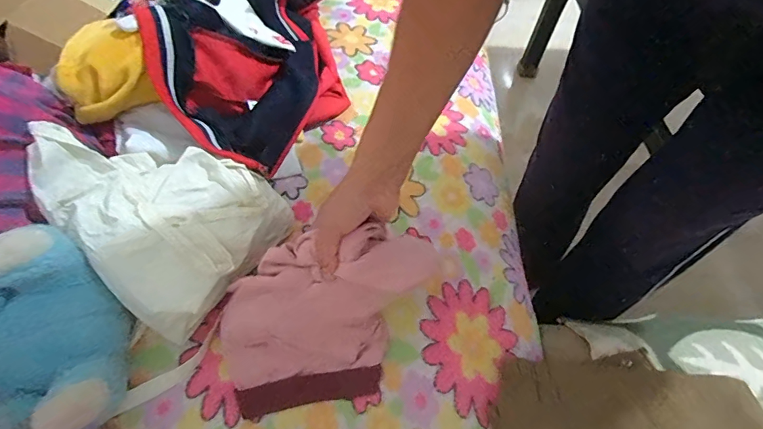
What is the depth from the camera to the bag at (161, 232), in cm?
49.0
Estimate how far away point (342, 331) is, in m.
0.41
